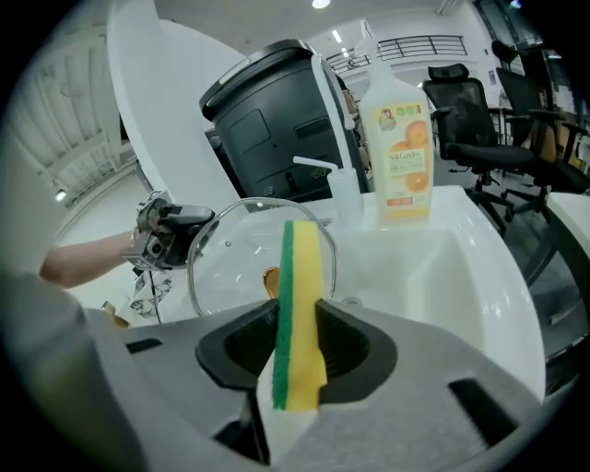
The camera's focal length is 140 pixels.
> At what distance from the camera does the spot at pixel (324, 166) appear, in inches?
It's roughly 9.6 inches from the lens.
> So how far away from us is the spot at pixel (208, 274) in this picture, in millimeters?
That's 381 millimeters.
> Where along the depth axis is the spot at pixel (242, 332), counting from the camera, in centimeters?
The spot at pixel (242, 332) sits about 6.1 centimeters away.
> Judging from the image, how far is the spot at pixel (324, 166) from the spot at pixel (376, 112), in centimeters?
Around 12.6 centimeters, point to point.
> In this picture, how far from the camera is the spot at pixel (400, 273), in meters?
That's 0.259 meters.
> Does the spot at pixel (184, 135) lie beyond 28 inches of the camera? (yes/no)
No.
